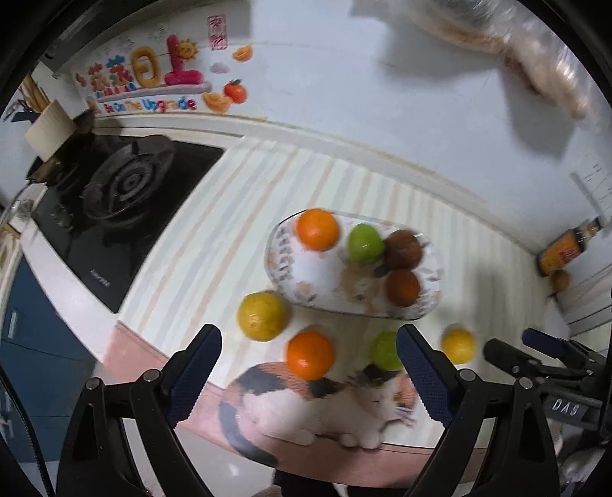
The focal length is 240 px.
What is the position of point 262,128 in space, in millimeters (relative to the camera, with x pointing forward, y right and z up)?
(448, -98, 288)

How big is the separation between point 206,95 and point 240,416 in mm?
623

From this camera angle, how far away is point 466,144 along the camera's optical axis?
0.316 meters

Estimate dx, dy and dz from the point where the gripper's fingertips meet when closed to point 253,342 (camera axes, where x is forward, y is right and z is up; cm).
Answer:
(17.1, -7.5, -7.9)

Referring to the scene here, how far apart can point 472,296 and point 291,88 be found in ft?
1.680

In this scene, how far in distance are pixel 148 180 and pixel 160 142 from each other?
4.03 inches

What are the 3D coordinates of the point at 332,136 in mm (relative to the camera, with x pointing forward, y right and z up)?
(429, 50, 251)

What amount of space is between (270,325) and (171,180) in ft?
1.209

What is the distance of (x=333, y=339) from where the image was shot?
0.311 m

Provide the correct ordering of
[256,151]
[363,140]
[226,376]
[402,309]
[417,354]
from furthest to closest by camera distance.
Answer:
[256,151], [363,140], [402,309], [226,376], [417,354]

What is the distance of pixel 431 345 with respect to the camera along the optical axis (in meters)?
0.313

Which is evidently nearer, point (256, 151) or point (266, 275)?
point (266, 275)

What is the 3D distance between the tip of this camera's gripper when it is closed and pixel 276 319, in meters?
0.148

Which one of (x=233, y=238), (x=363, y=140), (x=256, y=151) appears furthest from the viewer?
(x=256, y=151)

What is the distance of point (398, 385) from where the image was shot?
0.286 metres

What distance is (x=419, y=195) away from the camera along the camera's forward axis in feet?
1.445

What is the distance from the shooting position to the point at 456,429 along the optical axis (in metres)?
0.043

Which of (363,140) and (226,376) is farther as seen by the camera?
(363,140)

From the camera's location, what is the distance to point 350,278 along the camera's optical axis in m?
0.344

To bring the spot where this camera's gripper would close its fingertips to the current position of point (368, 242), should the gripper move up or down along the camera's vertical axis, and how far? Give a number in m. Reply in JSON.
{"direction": "up", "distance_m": 0.059}

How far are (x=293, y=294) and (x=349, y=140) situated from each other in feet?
1.062

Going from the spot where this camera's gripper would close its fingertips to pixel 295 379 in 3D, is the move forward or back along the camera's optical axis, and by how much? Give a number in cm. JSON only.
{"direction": "forward", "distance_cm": 15.4}

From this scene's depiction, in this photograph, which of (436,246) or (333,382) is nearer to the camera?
(333,382)

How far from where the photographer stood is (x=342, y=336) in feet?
1.032

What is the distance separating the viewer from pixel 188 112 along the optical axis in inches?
18.06

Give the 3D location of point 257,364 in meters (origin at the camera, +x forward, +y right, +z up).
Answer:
(0.289, -0.067, -0.141)

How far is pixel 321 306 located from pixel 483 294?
32.3cm
